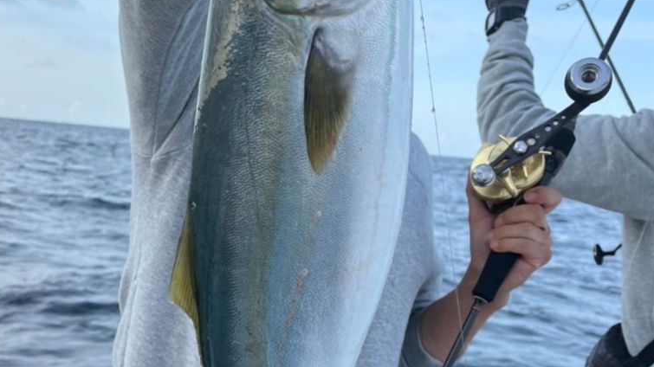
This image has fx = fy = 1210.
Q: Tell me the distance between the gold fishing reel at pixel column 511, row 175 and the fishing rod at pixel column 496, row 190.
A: around 0.018m
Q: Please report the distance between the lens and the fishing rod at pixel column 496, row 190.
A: around 1.057m
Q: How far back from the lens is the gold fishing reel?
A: around 1.054m
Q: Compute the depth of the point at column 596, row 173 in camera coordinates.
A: around 1.305m
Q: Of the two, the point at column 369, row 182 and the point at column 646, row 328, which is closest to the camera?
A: the point at column 369, row 182
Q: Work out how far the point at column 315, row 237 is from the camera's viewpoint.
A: around 0.819m
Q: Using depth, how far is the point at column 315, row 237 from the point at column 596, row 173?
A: around 0.593m
